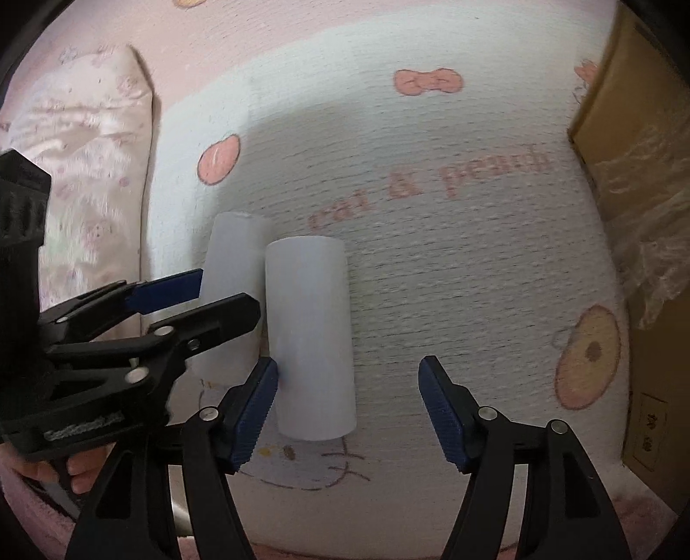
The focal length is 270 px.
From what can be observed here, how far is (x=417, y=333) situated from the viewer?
14.6 cm

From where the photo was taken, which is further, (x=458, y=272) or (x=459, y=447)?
(x=458, y=272)

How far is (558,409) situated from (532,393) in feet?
0.074

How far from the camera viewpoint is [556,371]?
10.9 centimetres

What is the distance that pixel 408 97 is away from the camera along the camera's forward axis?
161 mm

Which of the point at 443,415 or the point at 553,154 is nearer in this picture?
the point at 443,415

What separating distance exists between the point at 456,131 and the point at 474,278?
0.325 ft

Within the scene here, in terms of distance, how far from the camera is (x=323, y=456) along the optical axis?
0.154 m

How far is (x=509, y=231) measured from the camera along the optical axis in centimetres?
13.3

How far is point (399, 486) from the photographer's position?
5.37 inches

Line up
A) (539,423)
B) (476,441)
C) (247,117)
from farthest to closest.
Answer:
(247,117)
(539,423)
(476,441)

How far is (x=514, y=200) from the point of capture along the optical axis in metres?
0.133

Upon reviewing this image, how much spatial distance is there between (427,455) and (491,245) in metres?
0.133

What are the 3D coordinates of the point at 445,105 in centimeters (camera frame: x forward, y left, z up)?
(15.0, -7.1, 12.5)

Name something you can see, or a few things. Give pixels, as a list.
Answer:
- pale patterned pillow [76,171]

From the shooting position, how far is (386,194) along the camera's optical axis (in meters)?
0.159

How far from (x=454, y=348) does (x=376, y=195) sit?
10.3 cm

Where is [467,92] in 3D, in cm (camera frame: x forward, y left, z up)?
(14.4, -8.9, 13.7)
